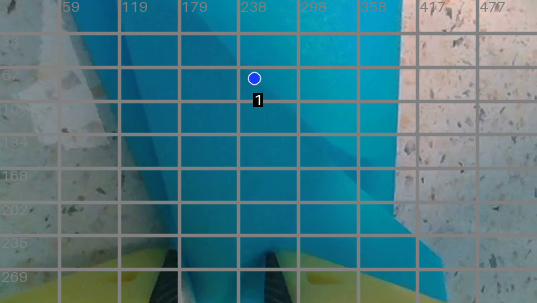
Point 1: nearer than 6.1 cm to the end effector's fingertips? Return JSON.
{"value": true}
